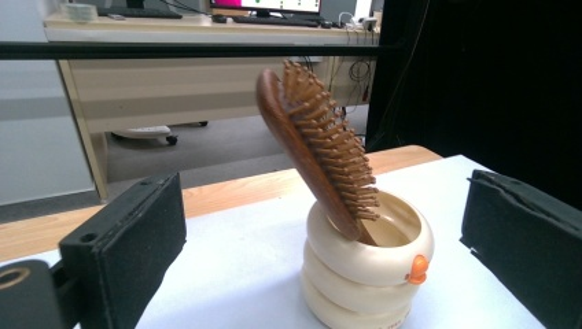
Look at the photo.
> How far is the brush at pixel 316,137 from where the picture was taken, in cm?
Maybe 16.6 cm.
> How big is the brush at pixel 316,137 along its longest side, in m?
Approximately 0.114 m.
